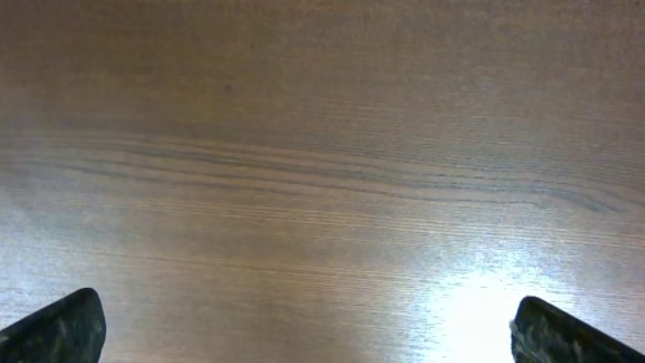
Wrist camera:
[request] What's the depth to the surface at column 245, row 176 in cm? Reply in plain English.
[reply] That's 33.6 cm.
[request] What's the depth to the surface at column 557, row 9 in cm? Reply in plain English.
[reply] That's 29.8 cm.
[request] What's the depth to the surface at column 178, row 162 in cm? Reply in plain English.
[reply] That's 33.4 cm.
[request] What's the depth to the surface at column 372, row 196 in cm? Reply in plain English.
[reply] That's 33.8 cm.
